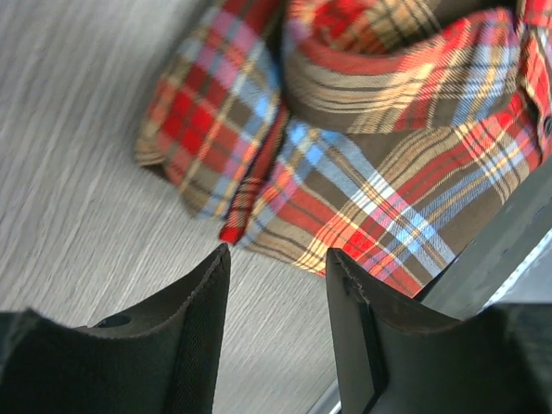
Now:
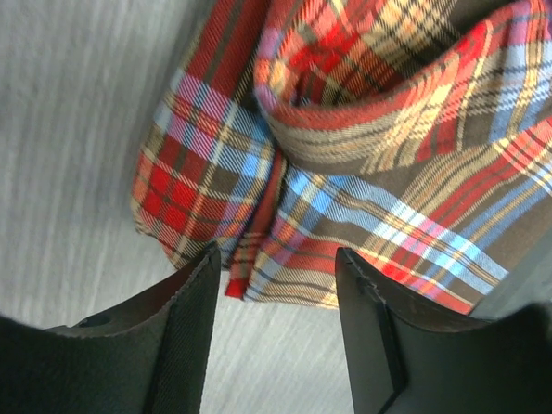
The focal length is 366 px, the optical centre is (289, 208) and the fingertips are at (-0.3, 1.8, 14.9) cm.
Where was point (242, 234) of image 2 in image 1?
[244, 178]
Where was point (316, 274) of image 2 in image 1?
[299, 231]
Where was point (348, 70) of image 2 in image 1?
[350, 39]
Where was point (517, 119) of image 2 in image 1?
[475, 109]
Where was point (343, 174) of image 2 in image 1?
[334, 131]
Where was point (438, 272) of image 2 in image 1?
[398, 247]
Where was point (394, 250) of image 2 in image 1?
[364, 218]
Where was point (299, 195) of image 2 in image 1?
[296, 145]
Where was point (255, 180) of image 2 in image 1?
[263, 122]
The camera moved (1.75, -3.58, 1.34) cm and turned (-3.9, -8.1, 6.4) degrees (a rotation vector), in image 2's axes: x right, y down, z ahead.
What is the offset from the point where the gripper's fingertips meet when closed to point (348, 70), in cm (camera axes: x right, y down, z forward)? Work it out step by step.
In image 1: (350, 39)
Lens distortion: small
Corrected for the turn = (350, 39) rotated by (3.9, 8.1, -6.4) degrees = (386, -7)
Shift in y = -7 - 70 = -77 px
Pixels from centre = -7 - 208 = -215 px
Depth = (focal length * move down - pixels from centre * move ahead) / shift = (366 * (-3.58) - (-215) * 1.34) / (-77) = (-1310.28 - (-288.1)) / (-77) = -1022.18 / (-77) = 13.3 cm
Right of the camera = (x - centre x) * depth / focal length = (348 - 289) * 13.3 / 366 = 2.1 cm
Down from the camera = (y - centre y) * depth / focal length = (70 - 208) * 13.3 / 366 = -5.0 cm
Offset = (right, down, depth) - fingertips = (2.1, -5.0, 13.3) - (-0.3, 1.8, 14.9) = (2.4, -6.8, -1.6) cm
Would closing now pinch that exact spot? no
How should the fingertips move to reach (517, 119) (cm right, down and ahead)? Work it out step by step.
In image 1: (475, 109)
Lens distortion: small
Corrected for the turn = (475, 109) rotated by (3.9, 8.1, -6.4) degrees = (536, 46)
Shift in y = 46 - 119 = -73 px
Pixels from centre = 46 - 208 = -162 px
Depth = (focal length * move down - pixels from centre * move ahead) / shift = (366 * (-3.58) - (-162) * 1.34) / (-73) = (-1310.28 - (-217.08)) / (-73) = -1093.2 / (-73) = 15.0 cm
Right of the camera = (x - centre x) * depth / focal length = (517 - 289) * 15.0 / 366 = 9.3 cm
Down from the camera = (y - centre y) * depth / focal length = (119 - 208) * 15.0 / 366 = -3.6 cm
Offset = (right, down, depth) - fingertips = (9.3, -3.6, 15.0) - (-0.3, 1.8, 14.9) = (9.6, -5.4, 0.1) cm
Would closing now pinch that exact spot? no
